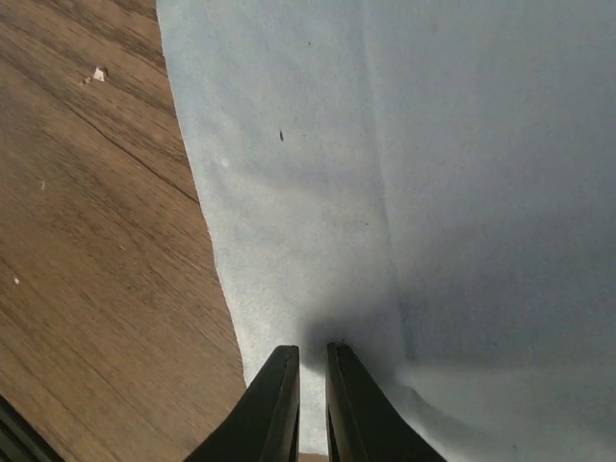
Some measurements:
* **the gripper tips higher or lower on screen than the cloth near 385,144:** lower
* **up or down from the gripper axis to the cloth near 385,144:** up
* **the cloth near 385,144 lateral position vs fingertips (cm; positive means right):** 1.4
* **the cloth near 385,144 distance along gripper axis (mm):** 5
